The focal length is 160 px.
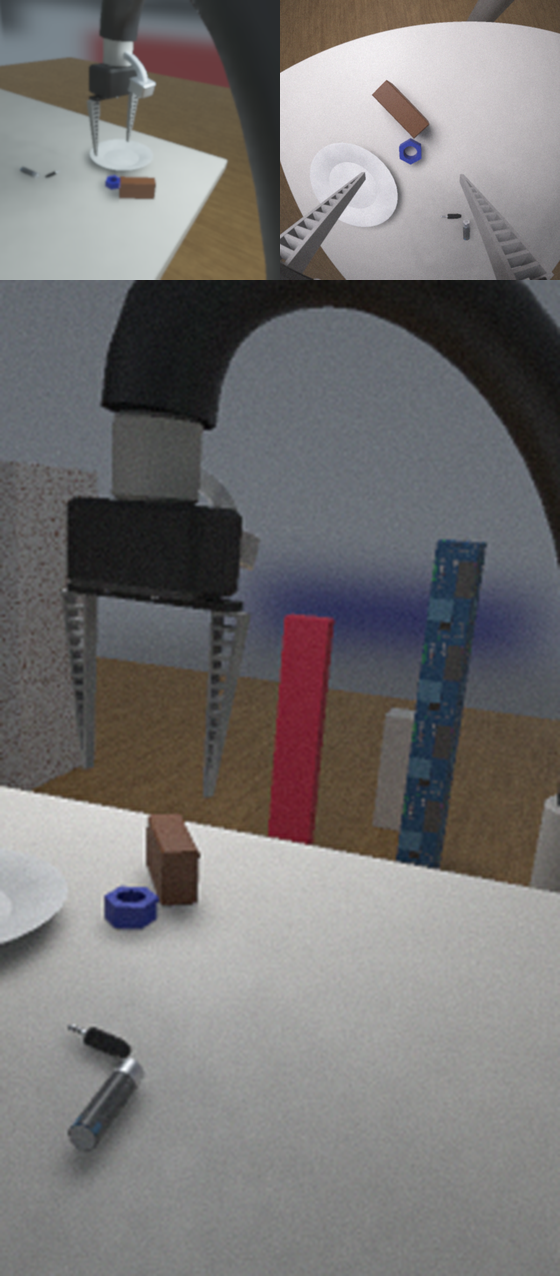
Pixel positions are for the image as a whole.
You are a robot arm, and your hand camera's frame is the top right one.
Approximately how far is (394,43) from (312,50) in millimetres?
1107

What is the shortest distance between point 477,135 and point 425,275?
0.392m

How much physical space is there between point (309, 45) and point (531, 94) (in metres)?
1.345

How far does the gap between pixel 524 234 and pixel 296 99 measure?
1.916ft

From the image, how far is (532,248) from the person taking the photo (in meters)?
0.314

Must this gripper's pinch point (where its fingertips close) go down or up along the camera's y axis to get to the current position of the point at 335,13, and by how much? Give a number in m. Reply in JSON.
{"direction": "up", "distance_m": 0.956}

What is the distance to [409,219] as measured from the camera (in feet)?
0.921

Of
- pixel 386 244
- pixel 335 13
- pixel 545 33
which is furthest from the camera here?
pixel 335 13

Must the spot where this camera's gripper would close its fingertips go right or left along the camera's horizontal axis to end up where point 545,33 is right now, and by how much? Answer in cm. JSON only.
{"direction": "right", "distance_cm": 25.1}

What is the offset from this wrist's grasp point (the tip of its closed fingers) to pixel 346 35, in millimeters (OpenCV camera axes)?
(-476, -738, 695)

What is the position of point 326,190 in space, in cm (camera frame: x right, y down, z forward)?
(-17.8, 9.6, 26.1)

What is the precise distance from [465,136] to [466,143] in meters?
0.011

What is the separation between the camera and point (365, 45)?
0.212 meters

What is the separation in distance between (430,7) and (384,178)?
42.57 inches

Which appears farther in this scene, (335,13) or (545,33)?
(335,13)

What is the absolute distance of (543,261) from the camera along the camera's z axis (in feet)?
1.113

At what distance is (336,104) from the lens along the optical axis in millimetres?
233

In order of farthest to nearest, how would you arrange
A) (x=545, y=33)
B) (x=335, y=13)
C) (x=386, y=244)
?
(x=335, y=13) > (x=386, y=244) > (x=545, y=33)

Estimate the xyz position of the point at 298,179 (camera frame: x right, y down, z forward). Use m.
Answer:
(-0.258, 0.085, 0.269)

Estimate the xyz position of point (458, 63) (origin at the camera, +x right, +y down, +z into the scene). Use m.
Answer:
(0.059, -0.114, 0.218)

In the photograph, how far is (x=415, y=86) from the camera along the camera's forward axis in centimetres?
22.7

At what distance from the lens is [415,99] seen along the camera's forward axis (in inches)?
9.10

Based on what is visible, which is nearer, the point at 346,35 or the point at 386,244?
the point at 386,244

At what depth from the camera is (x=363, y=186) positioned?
0.858 ft

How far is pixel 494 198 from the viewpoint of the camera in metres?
0.269

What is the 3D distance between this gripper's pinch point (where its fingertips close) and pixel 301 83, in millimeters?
260
